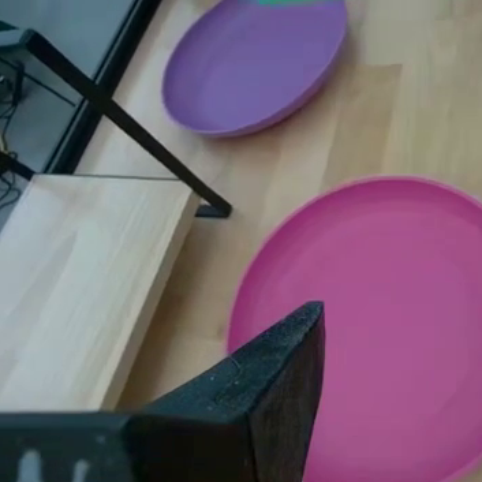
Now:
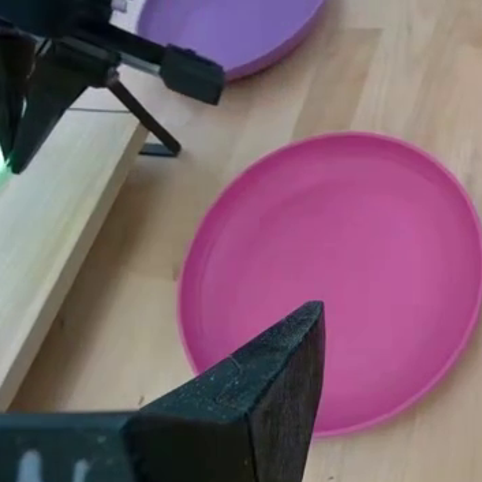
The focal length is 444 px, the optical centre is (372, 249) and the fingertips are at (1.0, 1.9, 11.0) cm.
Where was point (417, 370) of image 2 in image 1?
[473, 427]
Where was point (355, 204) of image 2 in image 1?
[394, 250]
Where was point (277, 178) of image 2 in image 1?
[313, 228]
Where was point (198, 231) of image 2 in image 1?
[241, 286]
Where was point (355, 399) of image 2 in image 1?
[408, 461]
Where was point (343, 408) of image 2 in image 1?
[397, 472]
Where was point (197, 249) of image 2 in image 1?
[241, 304]
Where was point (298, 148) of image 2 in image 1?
[331, 196]
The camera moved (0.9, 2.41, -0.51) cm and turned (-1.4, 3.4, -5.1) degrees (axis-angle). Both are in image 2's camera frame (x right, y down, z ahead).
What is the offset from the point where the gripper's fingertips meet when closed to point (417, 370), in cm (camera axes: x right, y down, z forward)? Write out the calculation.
In image 1: (473, 427)
Lens distortion: small
With the camera's turn undone = (473, 427) rotated by (1.4, -3.4, 5.1) degrees = (429, 420)
Shift in y = 420 − 370 = 50 px
Pixels from centre = 420 − 249 = 171 px
Depth = (focal length × move down − pixels from centre × move ahead) ÷ shift = (444 × 2.41 − 171 × (-0.51)) ÷ 50 = (1070.04 − (-87.21)) ÷ 50 = 1157.25 ÷ 50 = 23.1 cm
Right of the camera = (x − centre x) × depth ÷ focal length = (417 − 372) × 23.1 ÷ 444 = 2.3 cm
Down from the camera = (y − centre y) × depth ÷ focal length = (370 − 249) × 23.1 ÷ 444 = 6.3 cm
From the fingertips = (right, down, depth) − fingertips = (2.3, 6.3, 23.1) − (1.0, 1.9, 11.0) = (1.3, 4.4, 12.1) cm
Between the fingers? no
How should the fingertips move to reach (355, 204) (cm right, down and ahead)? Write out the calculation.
In image 1: (394, 250)
Lens distortion: small
With the camera's turn undone = (394, 250) rotated by (1.4, -3.4, 5.1) degrees = (368, 240)
Shift in y = 240 − 204 = 36 px
Pixels from centre = 240 − 249 = -9 px
Depth = (focal length × move down − pixels from centre × move ahead) ÷ shift = (444 × 2.41 − (-9) × (-0.51)) ÷ 36 = (1070.04 − 4.59) ÷ 36 = 1065.45 ÷ 36 = 29.6 cm
Right of the camera = (x − centre x) × depth ÷ focal length = (355 − 372) × 29.6 ÷ 444 = -1.1 cm
Down from the camera = (y − centre y) × depth ÷ focal length = (204 − 249) × 29.6 ÷ 444 = -3.0 cm
From the fingertips = (right, down, depth) − fingertips = (-1.1, -3.0, 29.6) − (1.0, 1.9, 11.0) = (-2.1, -4.9, 18.6) cm
Between the fingers? no
